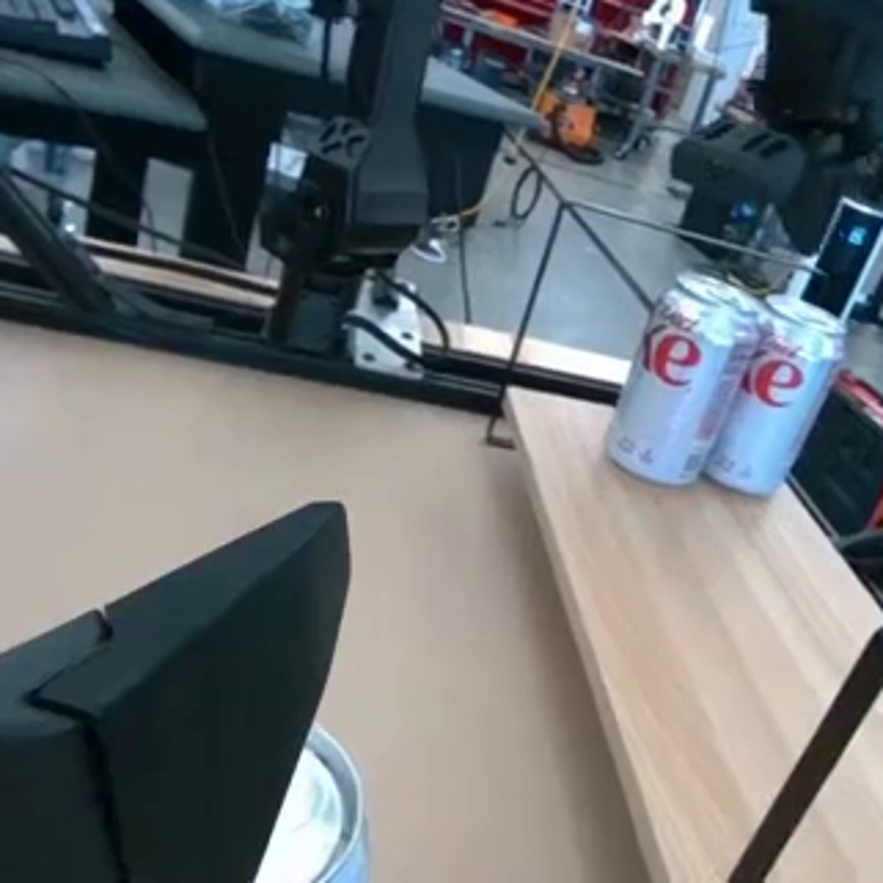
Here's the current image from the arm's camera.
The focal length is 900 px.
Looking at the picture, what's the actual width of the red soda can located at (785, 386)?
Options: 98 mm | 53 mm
53 mm
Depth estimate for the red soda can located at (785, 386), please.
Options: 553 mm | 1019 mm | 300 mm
553 mm
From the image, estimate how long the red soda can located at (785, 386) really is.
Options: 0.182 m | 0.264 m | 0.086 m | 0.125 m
0.125 m
